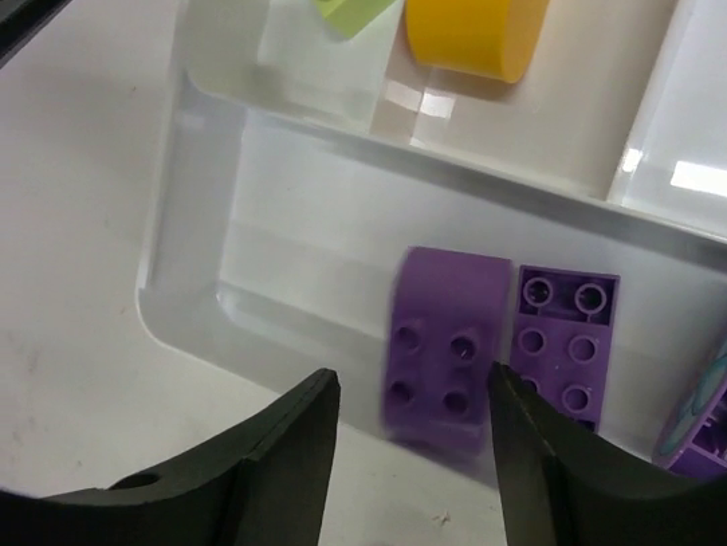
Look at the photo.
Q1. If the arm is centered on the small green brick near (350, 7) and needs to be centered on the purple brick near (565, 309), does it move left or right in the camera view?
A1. Right.

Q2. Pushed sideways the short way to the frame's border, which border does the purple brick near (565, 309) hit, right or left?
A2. Right.

